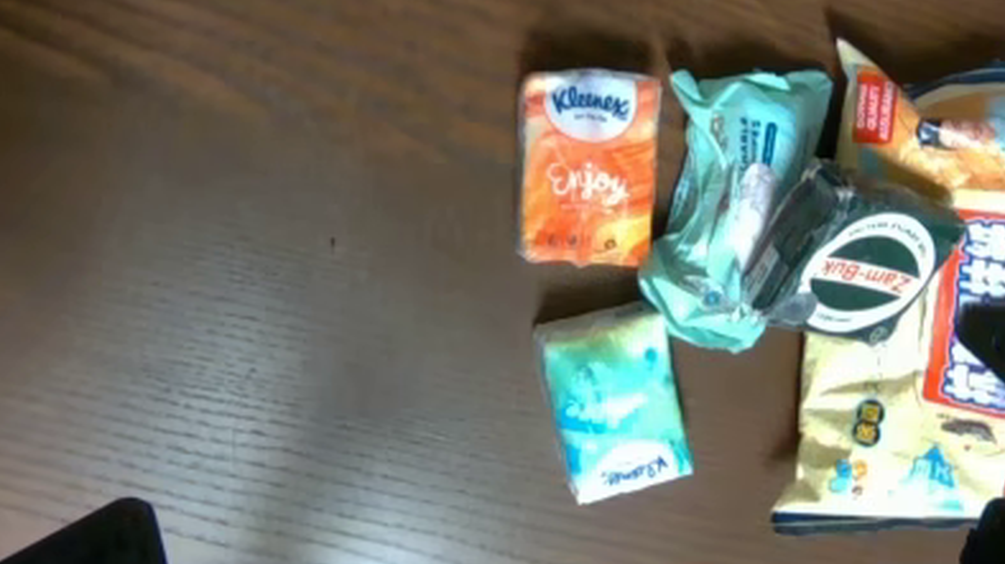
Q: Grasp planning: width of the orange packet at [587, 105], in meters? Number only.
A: 0.050
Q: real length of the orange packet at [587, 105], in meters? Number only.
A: 0.075
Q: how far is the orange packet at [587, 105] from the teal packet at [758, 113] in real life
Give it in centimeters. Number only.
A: 6.9
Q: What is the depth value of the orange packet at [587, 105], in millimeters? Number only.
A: 313
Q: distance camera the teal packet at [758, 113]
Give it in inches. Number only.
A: 12.8
